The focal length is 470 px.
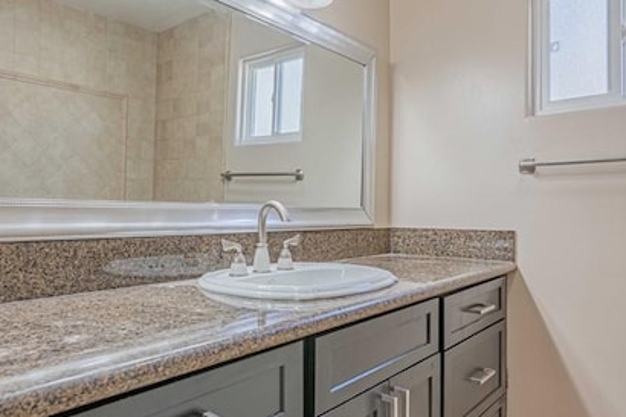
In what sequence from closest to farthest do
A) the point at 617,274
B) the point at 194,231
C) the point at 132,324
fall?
the point at 132,324 → the point at 194,231 → the point at 617,274

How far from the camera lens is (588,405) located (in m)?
1.82

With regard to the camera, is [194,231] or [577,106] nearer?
[194,231]

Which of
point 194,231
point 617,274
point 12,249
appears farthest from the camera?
point 617,274

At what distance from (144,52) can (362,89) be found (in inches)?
45.2

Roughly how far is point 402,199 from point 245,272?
3.81 ft

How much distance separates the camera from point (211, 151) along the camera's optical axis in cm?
147

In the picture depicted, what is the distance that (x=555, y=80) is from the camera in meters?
2.00

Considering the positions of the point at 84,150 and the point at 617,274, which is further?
the point at 617,274

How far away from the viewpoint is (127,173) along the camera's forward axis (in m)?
1.24

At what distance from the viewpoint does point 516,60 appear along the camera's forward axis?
6.59ft

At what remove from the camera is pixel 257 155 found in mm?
1656

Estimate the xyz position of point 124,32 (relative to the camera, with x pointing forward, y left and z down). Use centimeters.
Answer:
(125, 51, -47)

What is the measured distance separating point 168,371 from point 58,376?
0.15m

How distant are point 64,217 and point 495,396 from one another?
1.64 metres

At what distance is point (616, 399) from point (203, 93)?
5.86 feet

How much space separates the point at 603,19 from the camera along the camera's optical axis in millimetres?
1907

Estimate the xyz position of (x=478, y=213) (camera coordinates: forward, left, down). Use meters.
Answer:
(2.07, -0.70, 0.02)

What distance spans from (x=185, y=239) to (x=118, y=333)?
2.05 ft

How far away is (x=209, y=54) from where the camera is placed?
4.82ft

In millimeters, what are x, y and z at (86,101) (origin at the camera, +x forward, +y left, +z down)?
(1164, 577, -271)

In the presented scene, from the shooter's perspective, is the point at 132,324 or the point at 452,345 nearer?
the point at 132,324

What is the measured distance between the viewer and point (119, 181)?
123 cm
